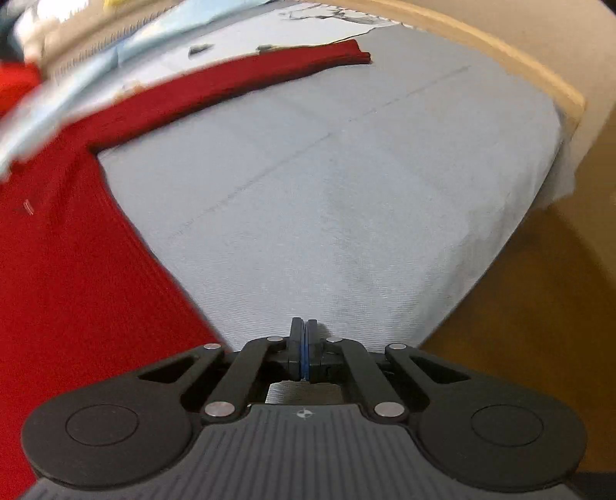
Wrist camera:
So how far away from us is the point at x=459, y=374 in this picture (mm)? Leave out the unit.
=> 71
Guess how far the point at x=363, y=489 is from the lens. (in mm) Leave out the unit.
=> 35
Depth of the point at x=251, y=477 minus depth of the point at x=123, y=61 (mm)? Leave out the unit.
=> -457
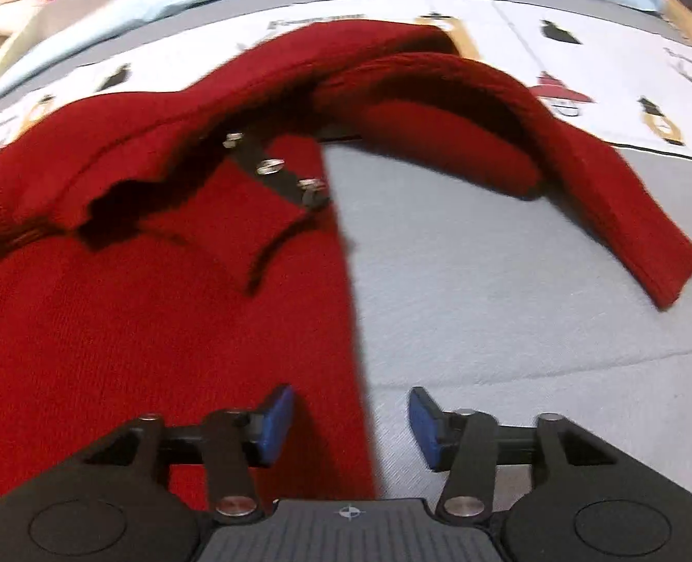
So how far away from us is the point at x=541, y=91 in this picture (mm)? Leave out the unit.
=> 332
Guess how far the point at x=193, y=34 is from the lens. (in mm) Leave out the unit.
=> 463
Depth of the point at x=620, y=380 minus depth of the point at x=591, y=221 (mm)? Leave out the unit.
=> -42
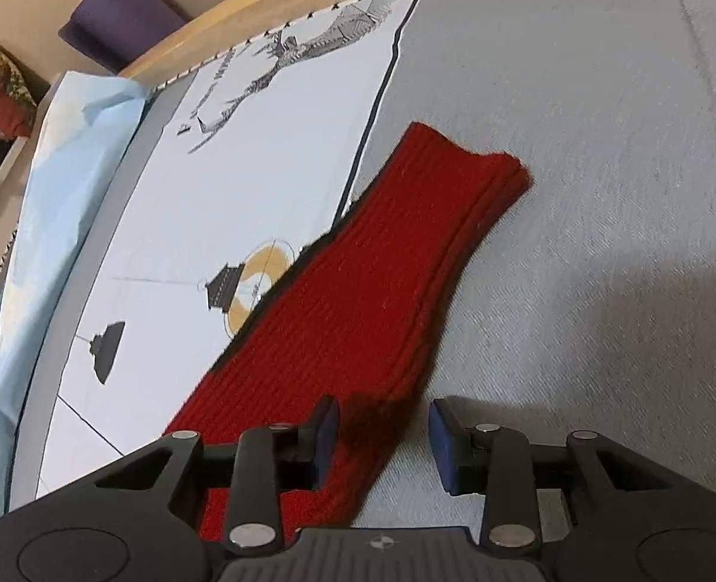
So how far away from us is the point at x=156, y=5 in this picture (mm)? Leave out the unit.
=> 852
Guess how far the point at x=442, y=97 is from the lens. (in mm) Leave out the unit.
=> 280
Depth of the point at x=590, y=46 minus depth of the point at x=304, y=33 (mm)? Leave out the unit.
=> -218
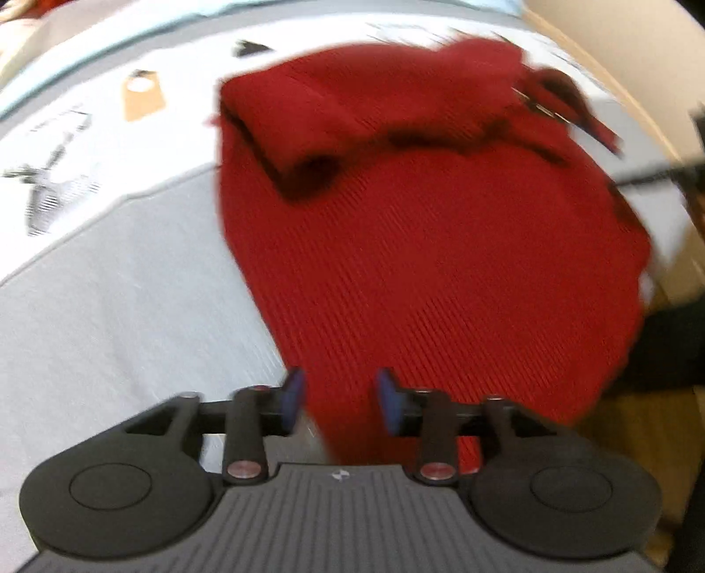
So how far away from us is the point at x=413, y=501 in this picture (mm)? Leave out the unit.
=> 52
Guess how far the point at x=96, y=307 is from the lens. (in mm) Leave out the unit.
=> 246
